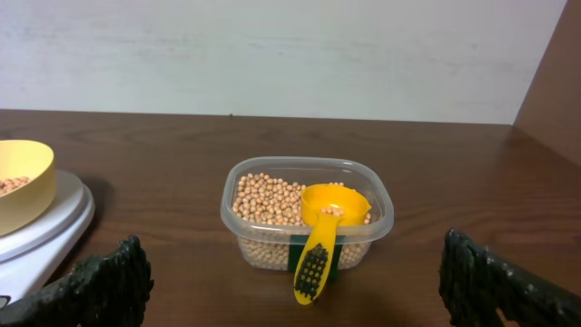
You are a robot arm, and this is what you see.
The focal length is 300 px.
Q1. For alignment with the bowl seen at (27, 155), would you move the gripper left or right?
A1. Left, judging by the image.

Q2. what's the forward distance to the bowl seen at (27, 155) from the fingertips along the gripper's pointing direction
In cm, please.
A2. Close to 20.9 centimetres.

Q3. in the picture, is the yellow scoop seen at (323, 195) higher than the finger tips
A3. Yes.

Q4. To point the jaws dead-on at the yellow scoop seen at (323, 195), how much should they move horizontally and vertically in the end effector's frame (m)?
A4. To center the yellow scoop seen at (323, 195) on the tool axis, the gripper moves 0.036 metres to the right and 0.088 metres down.

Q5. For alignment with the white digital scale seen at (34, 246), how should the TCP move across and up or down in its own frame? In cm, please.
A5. Shift 23.0 centimetres to the left and 10.9 centimetres down.

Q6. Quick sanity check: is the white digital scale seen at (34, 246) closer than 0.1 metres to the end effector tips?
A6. No.

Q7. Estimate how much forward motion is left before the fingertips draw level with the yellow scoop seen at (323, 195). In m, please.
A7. About 0.193 metres, forward only.

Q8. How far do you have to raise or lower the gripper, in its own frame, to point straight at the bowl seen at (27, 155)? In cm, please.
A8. The gripper's vertical error to the bowl seen at (27, 155), expressed in its own frame, is 5.1 centimetres down.

